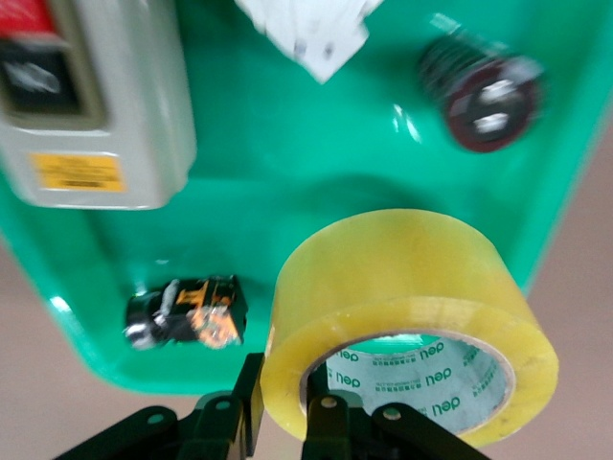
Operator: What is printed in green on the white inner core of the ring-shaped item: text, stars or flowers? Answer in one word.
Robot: Text
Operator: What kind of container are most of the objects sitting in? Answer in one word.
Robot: Tray
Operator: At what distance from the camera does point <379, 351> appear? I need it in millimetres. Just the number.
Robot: 192
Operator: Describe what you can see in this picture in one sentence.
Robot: A black gripper is at a roll of yellowish packing tape over a green tray that also holds a grey device with a red part, a small black battery-like item, a dark cylindrical object and a piece of white material.
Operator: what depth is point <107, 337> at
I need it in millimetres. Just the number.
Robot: 238
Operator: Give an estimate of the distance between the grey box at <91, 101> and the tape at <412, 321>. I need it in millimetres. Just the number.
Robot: 122
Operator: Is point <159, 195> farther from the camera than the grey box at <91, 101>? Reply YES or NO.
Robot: YES
